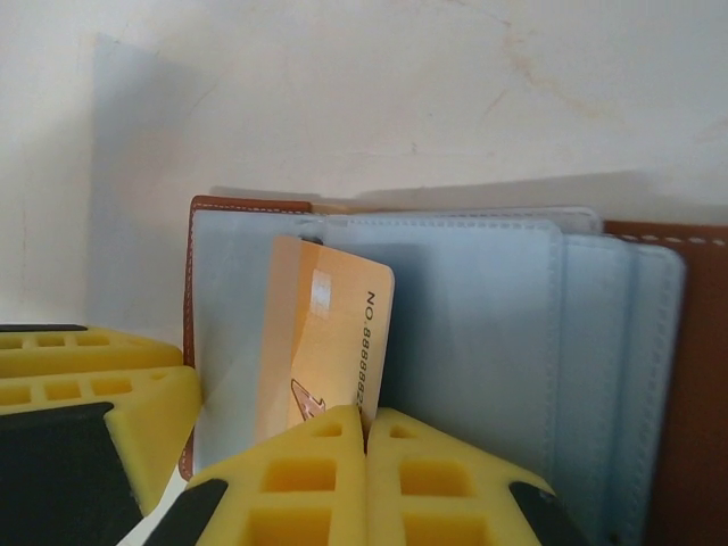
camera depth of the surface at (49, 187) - 30.3 cm
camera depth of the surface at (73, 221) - 26.6 cm
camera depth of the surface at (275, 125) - 13.8 cm
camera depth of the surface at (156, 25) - 19.6 cm
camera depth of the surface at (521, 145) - 8.7 cm
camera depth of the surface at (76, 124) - 26.6 cm
